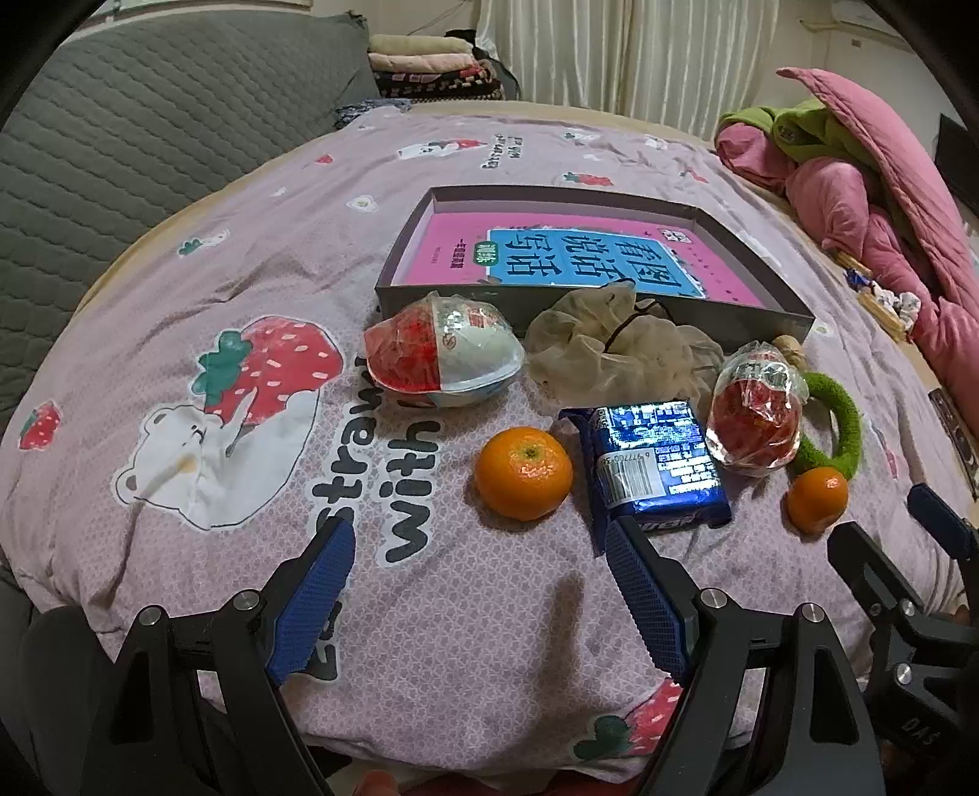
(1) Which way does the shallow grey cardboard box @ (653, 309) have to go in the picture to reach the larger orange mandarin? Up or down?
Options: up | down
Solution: down
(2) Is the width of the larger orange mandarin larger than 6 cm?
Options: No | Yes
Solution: No
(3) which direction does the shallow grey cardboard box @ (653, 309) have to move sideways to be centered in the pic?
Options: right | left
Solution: left
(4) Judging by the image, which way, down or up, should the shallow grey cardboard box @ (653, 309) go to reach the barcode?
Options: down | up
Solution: down
